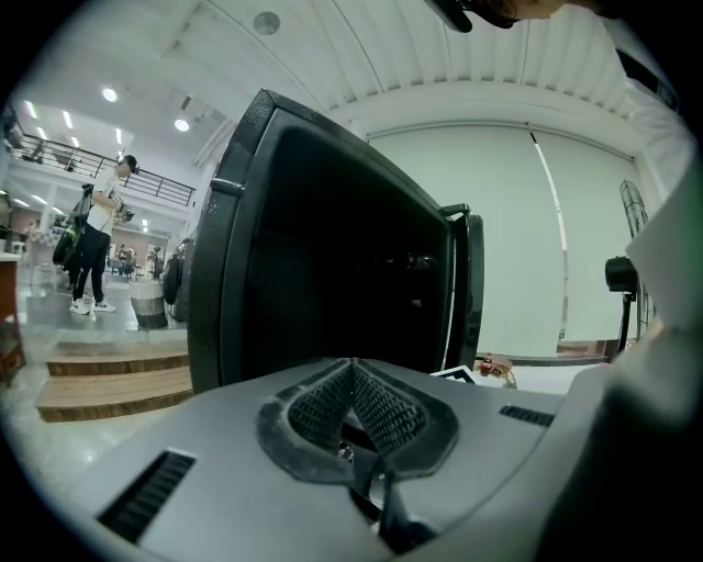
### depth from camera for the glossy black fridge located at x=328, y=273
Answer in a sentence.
That's 52.6 centimetres.

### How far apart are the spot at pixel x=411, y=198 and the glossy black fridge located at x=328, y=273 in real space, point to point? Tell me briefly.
Approximately 34.3 centimetres.

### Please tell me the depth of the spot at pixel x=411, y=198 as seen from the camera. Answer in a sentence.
I'd say 25.3 centimetres.

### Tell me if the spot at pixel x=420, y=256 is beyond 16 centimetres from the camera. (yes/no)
Yes.

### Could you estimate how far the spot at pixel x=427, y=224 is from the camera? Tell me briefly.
Approximately 32.0 centimetres.

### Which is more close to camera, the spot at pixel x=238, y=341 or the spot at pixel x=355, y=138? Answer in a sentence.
The spot at pixel x=238, y=341 is closest.

